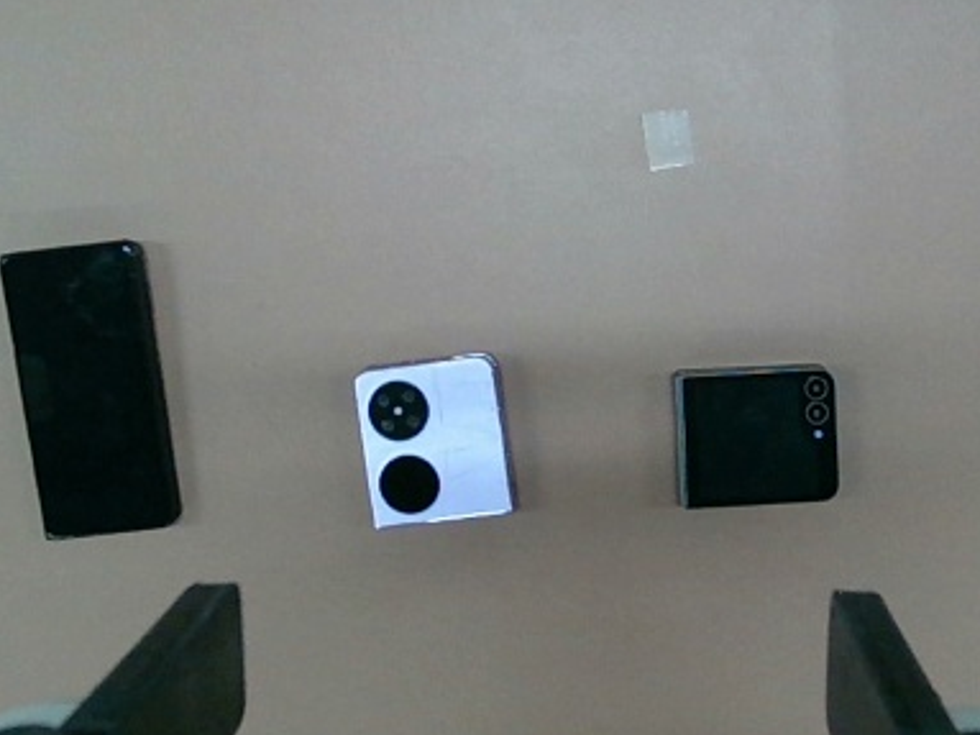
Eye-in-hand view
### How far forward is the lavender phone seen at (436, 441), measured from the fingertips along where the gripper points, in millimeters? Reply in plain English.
In the pointing direction, the distance still to close between the jaws and the lavender phone seen at (436, 441) is 348 millimeters.

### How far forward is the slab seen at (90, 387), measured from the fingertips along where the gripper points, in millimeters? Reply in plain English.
In the pointing direction, the distance still to close between the jaws and the slab seen at (90, 387) is 357 millimeters.

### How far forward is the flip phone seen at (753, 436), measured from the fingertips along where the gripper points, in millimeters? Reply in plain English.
In the pointing direction, the distance still to close between the jaws and the flip phone seen at (753, 436) is 347 millimeters.

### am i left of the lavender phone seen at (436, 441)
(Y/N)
N

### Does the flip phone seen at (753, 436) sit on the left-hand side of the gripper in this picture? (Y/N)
N

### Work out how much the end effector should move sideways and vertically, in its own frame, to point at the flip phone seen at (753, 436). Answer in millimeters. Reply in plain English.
The alignment correction needed for the flip phone seen at (753, 436) in the tool frame is 89 millimeters right and 73 millimeters down.

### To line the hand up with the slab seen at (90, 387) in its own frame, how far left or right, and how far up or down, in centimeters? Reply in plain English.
The in-plane displacement from the gripper axis to the slab seen at (90, 387) amounts to 26 centimeters left and 5 centimeters down.

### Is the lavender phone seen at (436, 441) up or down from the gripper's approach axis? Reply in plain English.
To aim directly at the lavender phone seen at (436, 441), the end effector must shift, in its own frame, down.

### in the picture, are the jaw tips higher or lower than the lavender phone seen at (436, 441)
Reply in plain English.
In the picture, the jaw tips appear lower than the lavender phone seen at (436, 441).

